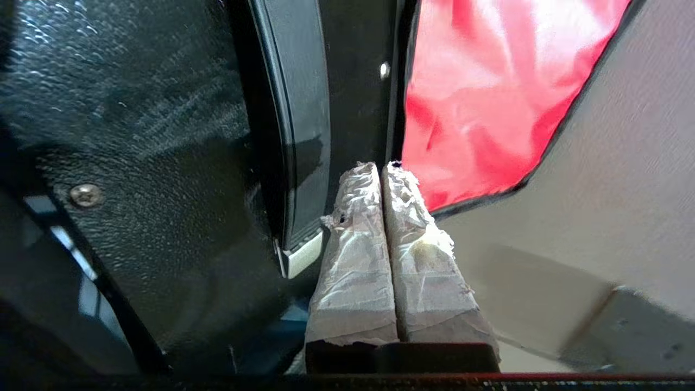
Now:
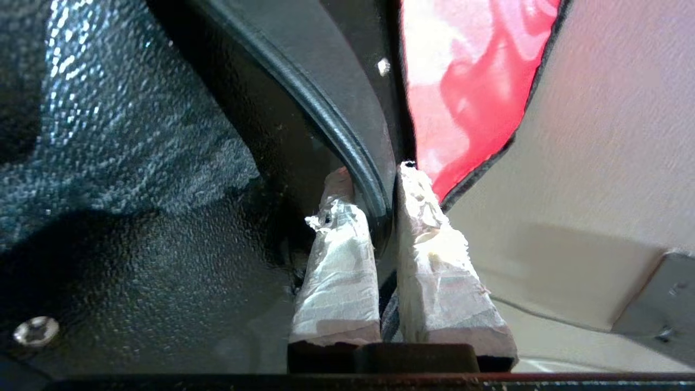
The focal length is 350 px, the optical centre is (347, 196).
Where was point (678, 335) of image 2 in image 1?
[617, 367]
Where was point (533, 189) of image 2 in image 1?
[508, 212]
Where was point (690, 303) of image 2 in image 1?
[630, 339]
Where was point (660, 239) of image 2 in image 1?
[612, 275]
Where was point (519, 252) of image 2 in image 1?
[486, 272]
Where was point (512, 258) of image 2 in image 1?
[478, 277]
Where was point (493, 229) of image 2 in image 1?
[465, 246]
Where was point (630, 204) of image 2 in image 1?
[591, 238]
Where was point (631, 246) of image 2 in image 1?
[587, 279]
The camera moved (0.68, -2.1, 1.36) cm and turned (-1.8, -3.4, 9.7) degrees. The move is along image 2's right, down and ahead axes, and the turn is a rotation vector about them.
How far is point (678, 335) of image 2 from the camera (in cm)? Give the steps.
Same point in image 1: (617, 367)
Lens distortion: too large to triangulate
Depth ≈ 39.8 cm
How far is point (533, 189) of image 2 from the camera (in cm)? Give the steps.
Same point in image 1: (508, 212)
Lens distortion: small
Corrected for the turn = (508, 212) rotated by (1.8, 3.4, -9.7) degrees = (533, 171)
Parallax in y = 171 - 189 = -18 px
Pixels from centre = 171 - 196 = -25 px
Depth = (focal length × move down - pixels from centre × move ahead) / parallax = (350 × (-2.1) - (-25) × 1.36) / (-18) = (-735 - (-34)) / (-18) = -701 / (-18) = 38.9 cm
